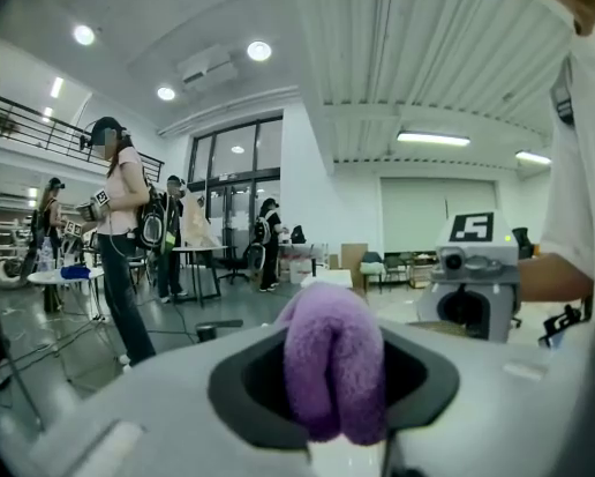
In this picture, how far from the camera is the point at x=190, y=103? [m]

Roughly 4.455 m.

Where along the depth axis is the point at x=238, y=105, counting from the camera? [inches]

166.6 in.

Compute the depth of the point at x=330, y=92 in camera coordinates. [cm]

I'd say 173.0 cm.

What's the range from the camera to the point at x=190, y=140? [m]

Estimated at 5.115 m.

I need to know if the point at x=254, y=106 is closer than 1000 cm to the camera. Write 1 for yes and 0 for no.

1

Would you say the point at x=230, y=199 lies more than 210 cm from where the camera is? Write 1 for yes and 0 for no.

1

